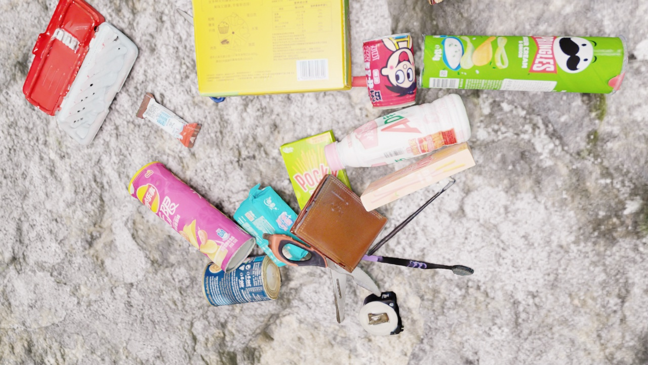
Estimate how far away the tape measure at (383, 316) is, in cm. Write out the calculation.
Opposite edges: (358, 318), (401, 318)
Actual size across the view ≈ 6.9 cm
Apparent size = 401 - 358 = 43 px
Focal length ≈ 460 px
Depth = focal length × actual size / apparent size = 460 × 6.9 / 43 = 73.8 cm
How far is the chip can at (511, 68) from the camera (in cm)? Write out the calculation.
Opposite edges: (422, 61), (626, 65)
Actual size across the view ≈ 25.9 cm
Apparent size = √((626 - 422)² + (65 - 61)²) = 204 px
Depth = focal length × actual size / apparent size = 460 × 25.9 / 204 = 58.4 cm
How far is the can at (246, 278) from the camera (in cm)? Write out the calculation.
Opposite edges: (202, 285), (280, 275)
Actual size across the view ≈ 13.0 cm
Apparent size = √((280 - 202)² + (285 - 275)²) = 79 px
Depth = focal length × actual size / apparent size = 460 × 13.0 / 79 = 75.7 cm
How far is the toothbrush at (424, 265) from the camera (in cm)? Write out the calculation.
Opposite edges: (364, 255), (473, 272)
Actual size across the view ≈ 17.2 cm
Apparent size = √((473 - 364)² + (272 - 255)²) = 110 px
Depth = focal length × actual size / apparent size = 460 × 17.2 / 110 = 71.9 cm
